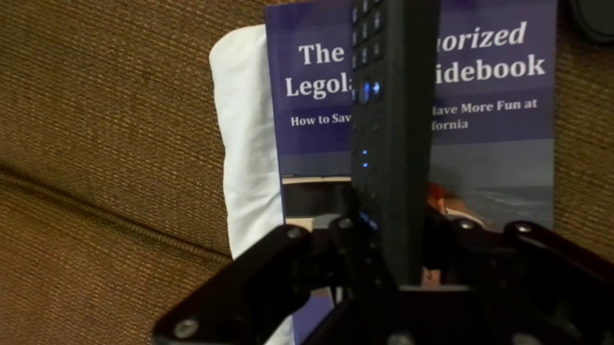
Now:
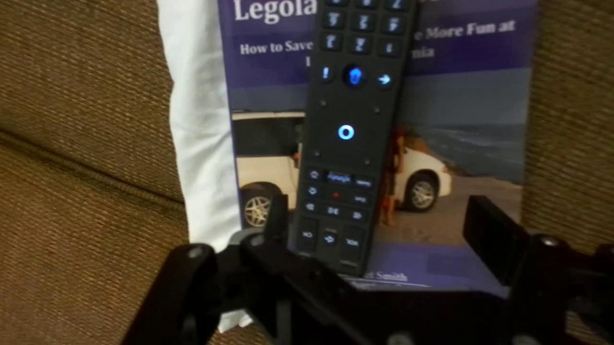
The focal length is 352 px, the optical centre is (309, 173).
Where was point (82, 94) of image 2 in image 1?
[130, 154]
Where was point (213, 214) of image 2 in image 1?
hidden
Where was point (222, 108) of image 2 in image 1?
[272, 171]
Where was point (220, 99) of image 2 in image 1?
[271, 164]
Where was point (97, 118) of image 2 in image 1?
[143, 176]
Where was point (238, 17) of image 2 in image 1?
[289, 94]
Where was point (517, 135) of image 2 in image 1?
[546, 195]
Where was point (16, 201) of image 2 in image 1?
[58, 254]
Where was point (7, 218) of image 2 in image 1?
[49, 272]
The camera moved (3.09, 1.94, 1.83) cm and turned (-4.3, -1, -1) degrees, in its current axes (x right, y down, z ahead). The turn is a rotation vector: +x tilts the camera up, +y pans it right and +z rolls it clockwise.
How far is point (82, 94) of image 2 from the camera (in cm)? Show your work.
Same point in image 1: (130, 154)
Lens distortion: small
Corrected for the turn = (130, 154) rotated by (4.3, 1, 1) degrees = (137, 125)
Shift in x = 137 − 82 = 55 px
Pixels from centre = 137 − 309 = -172 px
Depth = (focal length × move right − pixels from centre × move ahead) ÷ shift = (352 × 3.09 − (-172) × 1.83) ÷ 55 = (1087.68 − (-314.76)) ÷ 55 = 1402.44 ÷ 55 = 25.5 cm
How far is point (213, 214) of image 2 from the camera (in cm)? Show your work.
Same point in image 1: hidden, so can't triangulate
Depth by eye ≈ 22.2 cm
